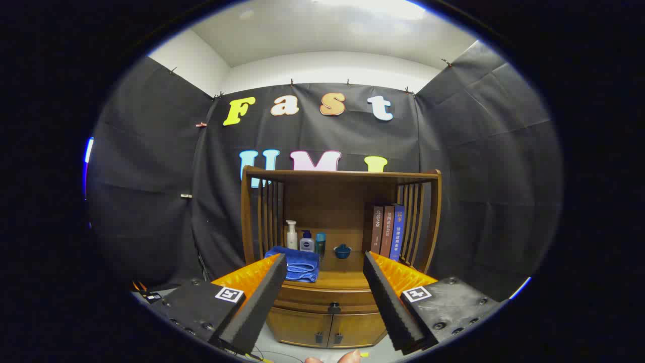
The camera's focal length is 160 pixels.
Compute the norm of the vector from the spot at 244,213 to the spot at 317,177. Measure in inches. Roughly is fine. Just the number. 10
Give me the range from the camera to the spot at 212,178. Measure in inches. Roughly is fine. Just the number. 41
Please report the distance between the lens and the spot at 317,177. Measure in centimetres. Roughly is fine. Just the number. 49
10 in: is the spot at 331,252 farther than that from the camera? Yes
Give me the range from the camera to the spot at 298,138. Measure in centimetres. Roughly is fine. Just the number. 112
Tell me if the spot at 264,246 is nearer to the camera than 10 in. No
